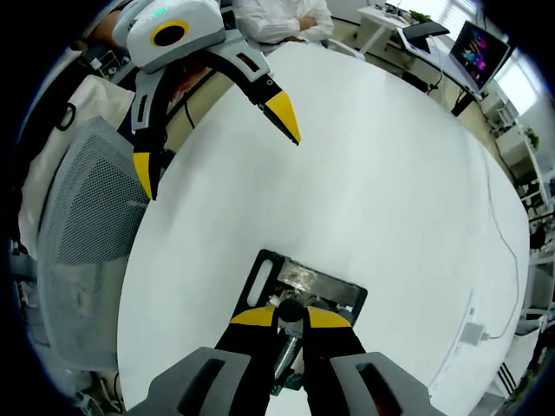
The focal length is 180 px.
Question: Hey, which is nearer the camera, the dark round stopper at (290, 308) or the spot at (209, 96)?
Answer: dark round stopper at (290, 308)

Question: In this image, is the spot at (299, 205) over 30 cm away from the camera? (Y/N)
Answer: N

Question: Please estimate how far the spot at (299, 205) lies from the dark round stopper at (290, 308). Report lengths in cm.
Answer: 12.7

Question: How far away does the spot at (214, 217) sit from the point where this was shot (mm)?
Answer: 211

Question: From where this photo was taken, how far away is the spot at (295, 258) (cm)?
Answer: 20.4

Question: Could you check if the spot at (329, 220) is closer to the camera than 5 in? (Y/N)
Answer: N

